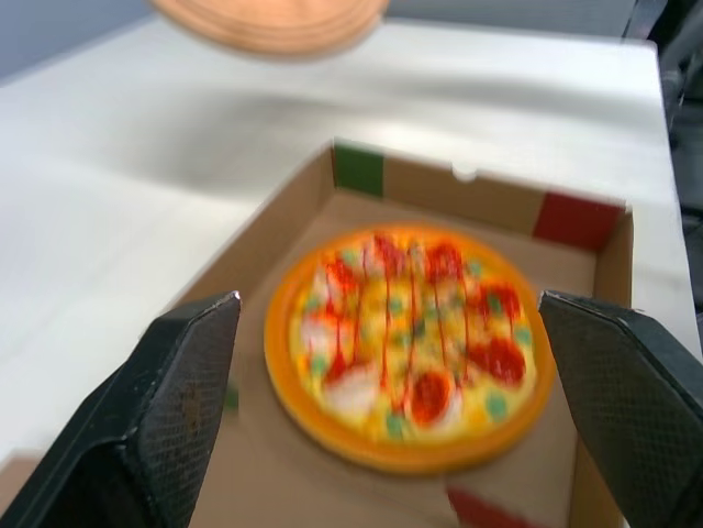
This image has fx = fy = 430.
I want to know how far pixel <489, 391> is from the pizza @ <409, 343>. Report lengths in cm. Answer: 4.8 cm
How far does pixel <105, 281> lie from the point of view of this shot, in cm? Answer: 31.7 cm
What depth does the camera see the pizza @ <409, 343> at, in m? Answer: 0.240 m
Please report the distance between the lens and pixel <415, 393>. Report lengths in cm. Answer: 21.9 cm
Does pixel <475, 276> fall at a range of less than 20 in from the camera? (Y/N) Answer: Y
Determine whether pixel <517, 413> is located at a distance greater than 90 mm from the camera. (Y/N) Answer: Y
